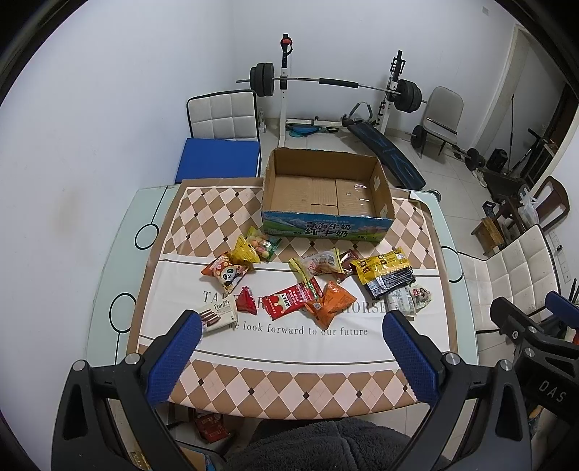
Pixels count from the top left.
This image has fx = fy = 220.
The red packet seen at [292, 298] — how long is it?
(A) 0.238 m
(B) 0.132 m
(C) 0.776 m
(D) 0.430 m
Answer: B
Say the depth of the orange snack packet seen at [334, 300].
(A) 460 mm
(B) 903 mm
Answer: A
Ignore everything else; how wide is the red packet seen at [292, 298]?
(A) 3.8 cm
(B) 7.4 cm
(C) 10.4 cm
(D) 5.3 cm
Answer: D
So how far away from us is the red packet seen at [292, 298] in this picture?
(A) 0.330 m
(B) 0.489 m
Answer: B
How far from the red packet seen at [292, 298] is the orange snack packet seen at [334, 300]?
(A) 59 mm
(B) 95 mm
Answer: B
